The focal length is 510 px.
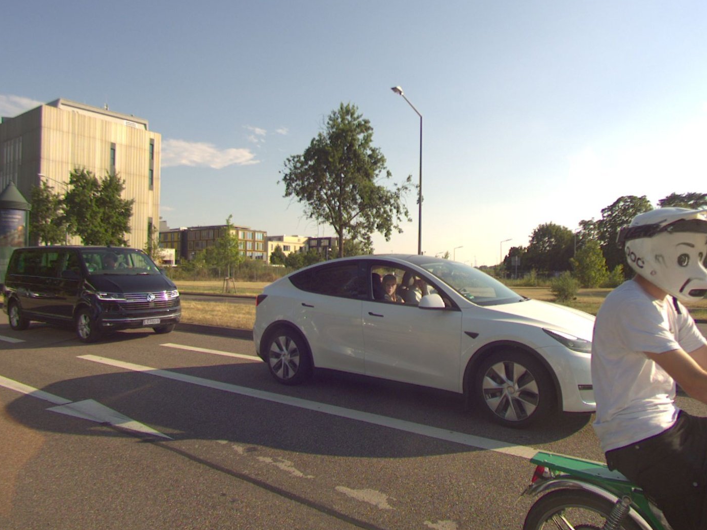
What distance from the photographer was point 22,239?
2466 centimetres

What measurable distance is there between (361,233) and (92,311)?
18884 millimetres

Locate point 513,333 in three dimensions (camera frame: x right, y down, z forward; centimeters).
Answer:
(143, 59, 453)

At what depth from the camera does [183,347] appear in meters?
9.46

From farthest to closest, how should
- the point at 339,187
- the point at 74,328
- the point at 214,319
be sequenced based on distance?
the point at 339,187
the point at 214,319
the point at 74,328

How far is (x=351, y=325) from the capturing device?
18.7ft

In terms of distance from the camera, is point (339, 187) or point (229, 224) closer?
point (339, 187)

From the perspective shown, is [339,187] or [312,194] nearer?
[339,187]

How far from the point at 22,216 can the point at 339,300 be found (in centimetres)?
2460

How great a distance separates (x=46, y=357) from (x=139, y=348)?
1.48 m

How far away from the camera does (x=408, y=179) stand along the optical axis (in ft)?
94.5

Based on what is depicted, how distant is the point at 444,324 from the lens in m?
5.04

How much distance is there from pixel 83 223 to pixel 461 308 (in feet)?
161

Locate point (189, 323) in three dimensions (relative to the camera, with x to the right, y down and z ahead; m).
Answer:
(-3.88, 1.35, 12.16)

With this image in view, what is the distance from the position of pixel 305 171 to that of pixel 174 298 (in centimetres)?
1791

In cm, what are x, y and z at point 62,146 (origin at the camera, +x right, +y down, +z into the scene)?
(-4140, -1641, 7259)

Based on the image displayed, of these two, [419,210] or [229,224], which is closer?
[419,210]

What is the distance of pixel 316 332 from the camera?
6.02 m

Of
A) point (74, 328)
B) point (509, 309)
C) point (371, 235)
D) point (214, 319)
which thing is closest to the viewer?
point (509, 309)

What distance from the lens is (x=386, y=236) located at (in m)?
27.0

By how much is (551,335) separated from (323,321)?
8.50ft

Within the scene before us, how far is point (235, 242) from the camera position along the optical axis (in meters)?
35.0

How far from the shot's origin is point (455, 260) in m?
6.54
